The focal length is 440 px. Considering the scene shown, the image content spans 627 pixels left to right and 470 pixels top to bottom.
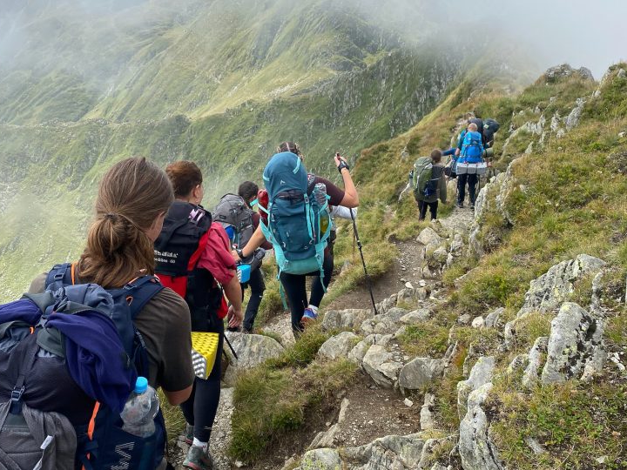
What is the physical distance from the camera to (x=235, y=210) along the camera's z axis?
8.79 m

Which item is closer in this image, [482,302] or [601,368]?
[601,368]

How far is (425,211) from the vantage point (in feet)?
60.1

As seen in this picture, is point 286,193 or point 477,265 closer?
point 286,193

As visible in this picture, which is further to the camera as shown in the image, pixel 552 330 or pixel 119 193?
pixel 552 330

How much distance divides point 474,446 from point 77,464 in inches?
139

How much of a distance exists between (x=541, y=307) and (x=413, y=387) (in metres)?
2.12

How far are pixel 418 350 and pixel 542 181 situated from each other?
6.18 meters

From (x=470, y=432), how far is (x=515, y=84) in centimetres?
4774

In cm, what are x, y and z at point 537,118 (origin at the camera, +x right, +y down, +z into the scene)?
(1134, -590, 2271)

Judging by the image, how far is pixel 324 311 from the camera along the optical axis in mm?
11541

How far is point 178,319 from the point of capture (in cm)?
316

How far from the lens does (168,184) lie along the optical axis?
3.58 meters

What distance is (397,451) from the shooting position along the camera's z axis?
5.09 metres

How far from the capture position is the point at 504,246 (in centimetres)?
983

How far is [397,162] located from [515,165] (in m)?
19.0

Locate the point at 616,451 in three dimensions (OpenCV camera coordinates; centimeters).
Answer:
(257, 184, 383)

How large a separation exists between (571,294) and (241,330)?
6782 millimetres

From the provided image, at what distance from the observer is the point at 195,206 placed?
16.0ft

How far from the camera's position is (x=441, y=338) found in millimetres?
7203

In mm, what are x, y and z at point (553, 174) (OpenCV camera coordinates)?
(5766, -1460, 10814)

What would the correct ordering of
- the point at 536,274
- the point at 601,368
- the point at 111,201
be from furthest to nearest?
the point at 536,274
the point at 601,368
the point at 111,201

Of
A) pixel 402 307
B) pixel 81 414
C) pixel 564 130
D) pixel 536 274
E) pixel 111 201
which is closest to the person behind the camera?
pixel 81 414
